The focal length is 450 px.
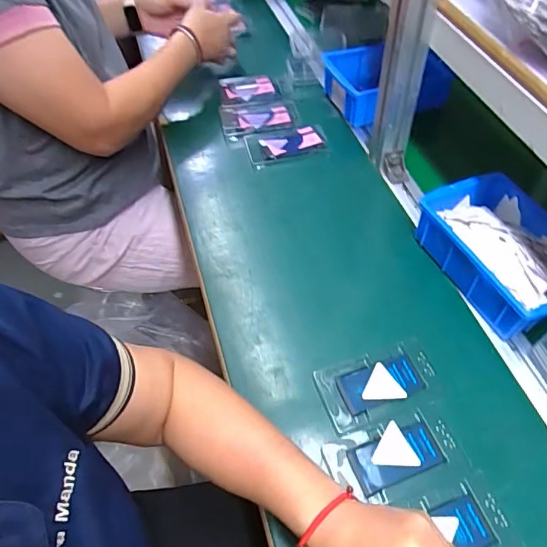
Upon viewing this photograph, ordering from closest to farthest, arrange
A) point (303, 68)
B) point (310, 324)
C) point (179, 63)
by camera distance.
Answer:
point (310, 324), point (179, 63), point (303, 68)

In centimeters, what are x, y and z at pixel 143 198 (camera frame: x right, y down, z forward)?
(-23.8, -13.5, 86.4)

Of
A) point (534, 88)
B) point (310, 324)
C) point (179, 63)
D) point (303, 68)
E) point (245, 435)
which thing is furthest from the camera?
point (303, 68)

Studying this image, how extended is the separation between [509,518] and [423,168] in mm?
636

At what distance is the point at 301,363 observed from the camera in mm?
490

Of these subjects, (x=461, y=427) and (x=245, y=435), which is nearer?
(x=245, y=435)

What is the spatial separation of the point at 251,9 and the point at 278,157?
0.489 meters

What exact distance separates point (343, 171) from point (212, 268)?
263 mm

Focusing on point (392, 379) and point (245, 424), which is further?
point (392, 379)

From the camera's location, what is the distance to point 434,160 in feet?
2.754

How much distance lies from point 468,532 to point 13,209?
30.86 inches

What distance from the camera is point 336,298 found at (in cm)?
54.6

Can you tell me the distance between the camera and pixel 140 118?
73.1cm

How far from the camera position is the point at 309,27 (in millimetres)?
1002

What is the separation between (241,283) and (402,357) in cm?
21.6

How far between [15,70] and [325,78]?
0.483 metres

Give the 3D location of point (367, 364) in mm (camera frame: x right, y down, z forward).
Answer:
(104, 101, 484)

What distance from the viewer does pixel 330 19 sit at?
0.974m

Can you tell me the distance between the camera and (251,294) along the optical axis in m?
0.557

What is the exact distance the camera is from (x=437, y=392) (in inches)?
18.01

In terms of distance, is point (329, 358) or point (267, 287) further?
point (267, 287)

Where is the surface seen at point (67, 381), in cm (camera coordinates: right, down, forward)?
(-13.5, 7.2, 30.4)

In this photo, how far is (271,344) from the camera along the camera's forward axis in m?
0.512
